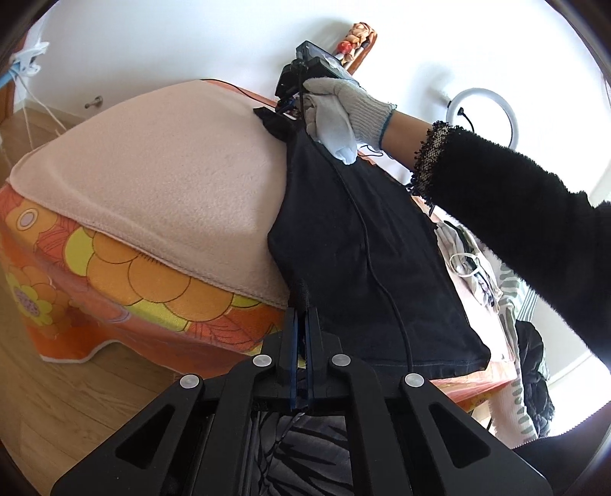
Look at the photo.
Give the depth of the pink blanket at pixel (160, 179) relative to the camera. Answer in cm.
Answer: The estimated depth of the pink blanket at pixel (160, 179) from the camera is 18.1 cm.
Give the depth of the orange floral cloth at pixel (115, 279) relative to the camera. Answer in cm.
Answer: The estimated depth of the orange floral cloth at pixel (115, 279) from the camera is 11.5 cm.
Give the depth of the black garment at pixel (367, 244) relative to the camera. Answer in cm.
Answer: The estimated depth of the black garment at pixel (367, 244) from the camera is 28.0 cm.
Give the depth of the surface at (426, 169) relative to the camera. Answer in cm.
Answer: The estimated depth of the surface at (426, 169) from the camera is 20.0 cm.
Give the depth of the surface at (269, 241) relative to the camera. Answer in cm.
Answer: The estimated depth of the surface at (269, 241) from the camera is 19.9 cm.
